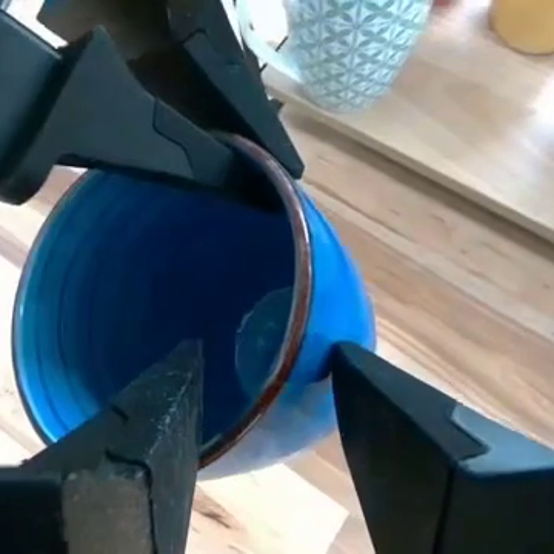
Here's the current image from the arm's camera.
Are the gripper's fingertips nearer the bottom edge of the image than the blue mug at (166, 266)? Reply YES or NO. YES.
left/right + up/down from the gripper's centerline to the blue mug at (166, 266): Translate 3.0 centimetres left and 0.1 centimetres up.
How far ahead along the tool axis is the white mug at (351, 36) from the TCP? 19.0 centimetres in the pointing direction.
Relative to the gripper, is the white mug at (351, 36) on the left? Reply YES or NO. NO
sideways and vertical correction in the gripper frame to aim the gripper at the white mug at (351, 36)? Move 5.4 centimetres right and 8.3 centimetres up.
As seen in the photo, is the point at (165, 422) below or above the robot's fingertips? The point at (165, 422) appears below the robot's fingertips in the photo.
